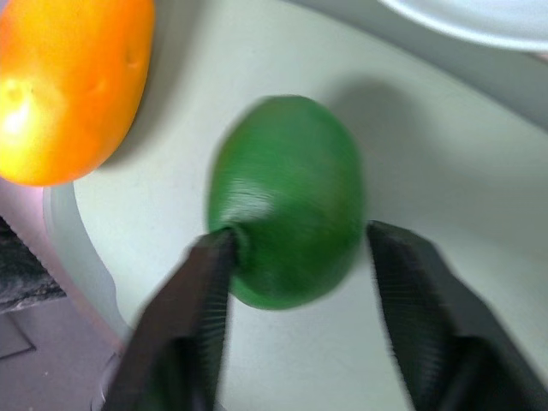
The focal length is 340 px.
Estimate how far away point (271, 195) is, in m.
0.088
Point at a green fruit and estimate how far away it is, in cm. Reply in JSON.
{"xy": [288, 192], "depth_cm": 8.7}
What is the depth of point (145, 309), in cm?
6.4
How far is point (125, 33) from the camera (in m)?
0.142
